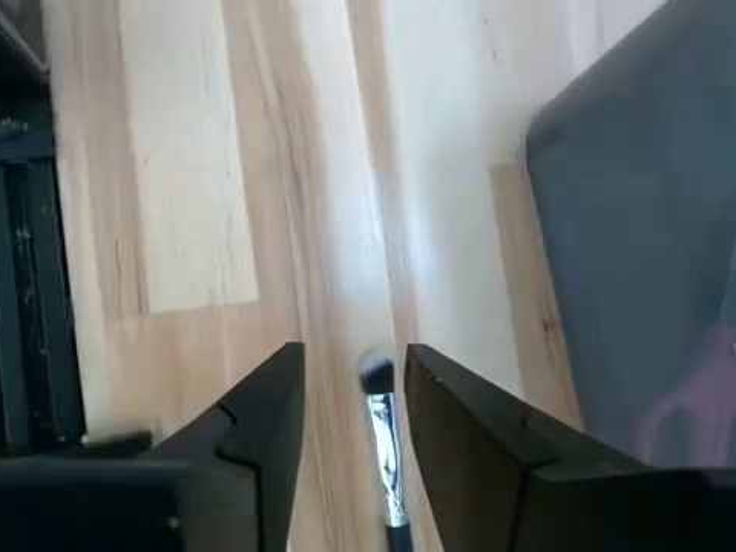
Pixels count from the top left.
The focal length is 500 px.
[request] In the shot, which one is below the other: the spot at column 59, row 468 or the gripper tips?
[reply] The spot at column 59, row 468.
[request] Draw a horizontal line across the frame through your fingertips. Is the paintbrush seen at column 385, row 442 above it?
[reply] No.
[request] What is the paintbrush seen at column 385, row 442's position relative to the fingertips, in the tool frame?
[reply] Right 14 mm, down 50 mm and forward 36 mm.
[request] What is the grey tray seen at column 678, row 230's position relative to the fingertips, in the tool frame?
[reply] Right 80 mm, up 24 mm and forward 23 mm.
